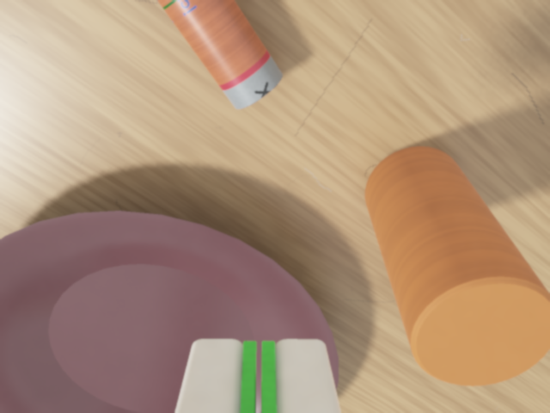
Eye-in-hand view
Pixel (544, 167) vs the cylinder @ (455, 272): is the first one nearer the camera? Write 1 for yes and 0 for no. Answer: 0
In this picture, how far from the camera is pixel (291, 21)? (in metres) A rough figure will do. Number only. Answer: 0.16
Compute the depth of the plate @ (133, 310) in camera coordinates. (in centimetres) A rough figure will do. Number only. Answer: 21
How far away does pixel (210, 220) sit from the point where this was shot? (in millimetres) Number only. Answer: 196
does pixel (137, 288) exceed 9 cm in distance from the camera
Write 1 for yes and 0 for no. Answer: 1
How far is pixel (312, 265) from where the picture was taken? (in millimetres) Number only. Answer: 207
